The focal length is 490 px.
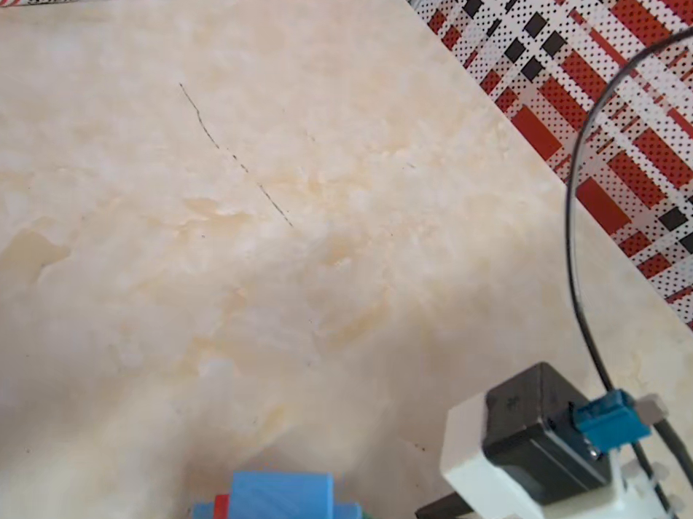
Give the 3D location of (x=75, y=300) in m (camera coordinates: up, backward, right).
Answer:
(-0.022, -0.264, -0.156)

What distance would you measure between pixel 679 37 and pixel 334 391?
1.203ft

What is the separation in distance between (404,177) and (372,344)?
0.170 metres

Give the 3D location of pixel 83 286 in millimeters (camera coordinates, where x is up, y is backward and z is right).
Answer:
(-15, -270, -155)

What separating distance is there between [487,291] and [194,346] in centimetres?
25.3

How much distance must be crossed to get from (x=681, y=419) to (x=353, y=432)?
0.324 meters

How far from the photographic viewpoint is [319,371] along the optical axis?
1.040ft

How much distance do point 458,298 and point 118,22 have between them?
1.151 feet

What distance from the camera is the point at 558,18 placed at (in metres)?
0.601

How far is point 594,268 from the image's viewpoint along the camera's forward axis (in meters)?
0.520

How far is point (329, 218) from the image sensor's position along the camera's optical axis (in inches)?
15.32

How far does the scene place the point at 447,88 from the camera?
56.8cm

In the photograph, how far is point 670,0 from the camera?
0.533m

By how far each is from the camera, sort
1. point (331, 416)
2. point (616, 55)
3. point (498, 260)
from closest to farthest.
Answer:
point (331, 416) → point (498, 260) → point (616, 55)

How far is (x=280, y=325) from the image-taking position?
32.0 centimetres

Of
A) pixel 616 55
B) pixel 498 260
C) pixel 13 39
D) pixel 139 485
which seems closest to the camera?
pixel 139 485

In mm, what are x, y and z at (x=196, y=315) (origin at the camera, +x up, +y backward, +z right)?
(-33, -295, -94)

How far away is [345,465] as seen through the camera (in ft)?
0.963

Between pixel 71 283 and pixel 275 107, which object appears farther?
pixel 275 107

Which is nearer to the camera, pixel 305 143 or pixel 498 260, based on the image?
pixel 305 143

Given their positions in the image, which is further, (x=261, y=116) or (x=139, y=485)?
(x=261, y=116)

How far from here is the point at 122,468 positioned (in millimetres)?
235

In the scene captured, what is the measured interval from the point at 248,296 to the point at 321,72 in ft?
0.830
